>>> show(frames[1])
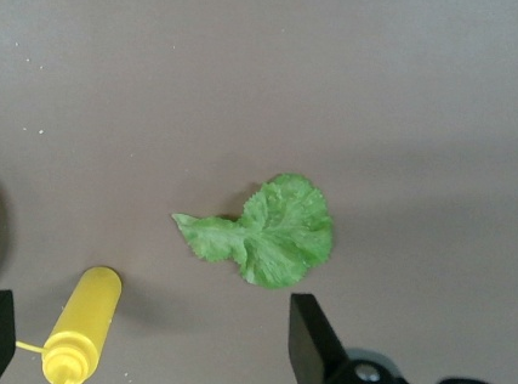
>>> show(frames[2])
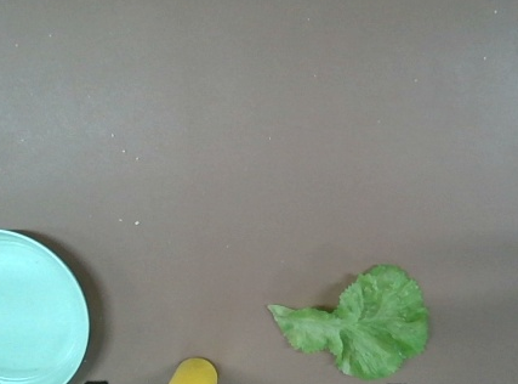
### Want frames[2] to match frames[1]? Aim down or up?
Down

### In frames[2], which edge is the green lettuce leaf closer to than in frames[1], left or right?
Right

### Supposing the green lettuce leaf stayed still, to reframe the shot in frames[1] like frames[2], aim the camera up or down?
Up

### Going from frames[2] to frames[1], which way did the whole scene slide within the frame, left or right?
Left

